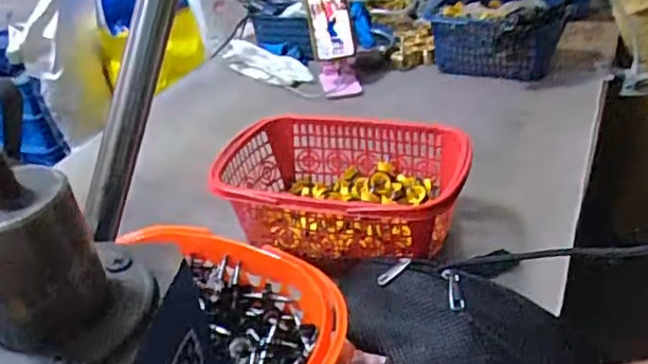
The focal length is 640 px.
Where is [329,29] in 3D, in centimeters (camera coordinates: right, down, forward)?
(1.0, -26.5, 111.7)

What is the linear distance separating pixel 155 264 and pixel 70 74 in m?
1.613

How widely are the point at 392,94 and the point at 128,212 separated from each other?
0.520m

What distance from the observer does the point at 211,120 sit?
1.085 metres

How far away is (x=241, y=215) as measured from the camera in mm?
782

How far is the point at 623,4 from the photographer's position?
1.280 metres

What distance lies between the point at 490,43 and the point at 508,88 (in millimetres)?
92

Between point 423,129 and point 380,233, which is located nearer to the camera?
point 380,233

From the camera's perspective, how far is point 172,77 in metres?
1.697

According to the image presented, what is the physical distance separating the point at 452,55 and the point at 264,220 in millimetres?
513

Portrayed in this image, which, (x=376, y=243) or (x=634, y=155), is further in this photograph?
(x=634, y=155)

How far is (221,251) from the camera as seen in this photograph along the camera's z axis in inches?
23.08

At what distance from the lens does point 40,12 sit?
1.575m

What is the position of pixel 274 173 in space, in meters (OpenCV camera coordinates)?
(-0.064, -0.012, 0.840)

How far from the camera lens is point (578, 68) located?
3.745 feet

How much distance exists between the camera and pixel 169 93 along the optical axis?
3.714 feet

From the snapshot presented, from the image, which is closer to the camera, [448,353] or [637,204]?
[448,353]

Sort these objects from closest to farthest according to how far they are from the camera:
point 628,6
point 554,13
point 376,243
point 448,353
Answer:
point 448,353 → point 376,243 → point 554,13 → point 628,6

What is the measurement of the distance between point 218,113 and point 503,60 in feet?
1.633

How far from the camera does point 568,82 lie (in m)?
1.105

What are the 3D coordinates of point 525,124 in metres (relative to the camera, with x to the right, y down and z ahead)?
(0.317, -0.091, 1.002)

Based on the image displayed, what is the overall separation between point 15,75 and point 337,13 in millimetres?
1016

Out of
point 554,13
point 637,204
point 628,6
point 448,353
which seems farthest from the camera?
point 637,204
